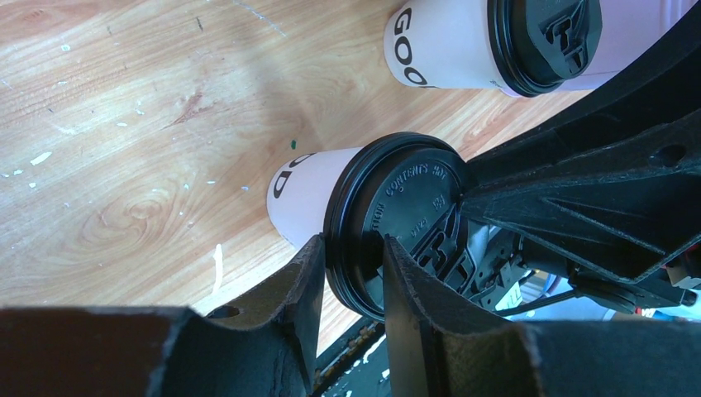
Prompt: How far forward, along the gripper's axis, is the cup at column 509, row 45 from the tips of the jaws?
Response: 99 millimetres.

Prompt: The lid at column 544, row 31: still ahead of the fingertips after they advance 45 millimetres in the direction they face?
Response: Yes.

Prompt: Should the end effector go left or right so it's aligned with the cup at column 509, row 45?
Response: Right.

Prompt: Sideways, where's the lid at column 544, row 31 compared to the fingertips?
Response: 101 millimetres right.

